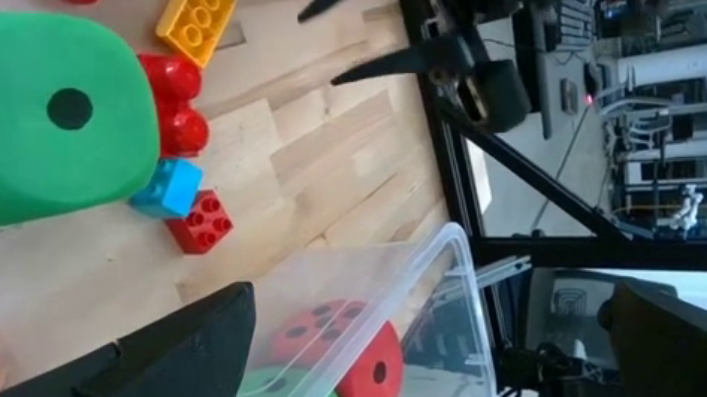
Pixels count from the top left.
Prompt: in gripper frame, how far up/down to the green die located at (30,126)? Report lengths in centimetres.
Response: Move 2.5 centimetres up.

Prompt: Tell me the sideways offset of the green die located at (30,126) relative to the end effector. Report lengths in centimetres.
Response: I'd say 14.3 centimetres to the left.

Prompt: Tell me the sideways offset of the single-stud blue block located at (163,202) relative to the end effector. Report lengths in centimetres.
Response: I'd say 13.9 centimetres to the left.

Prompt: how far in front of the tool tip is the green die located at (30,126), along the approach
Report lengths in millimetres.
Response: 83 millimetres forward.

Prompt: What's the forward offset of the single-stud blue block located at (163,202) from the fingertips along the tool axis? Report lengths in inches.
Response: Around 6.6 inches forward.

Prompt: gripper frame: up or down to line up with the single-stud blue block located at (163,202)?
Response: It's down.

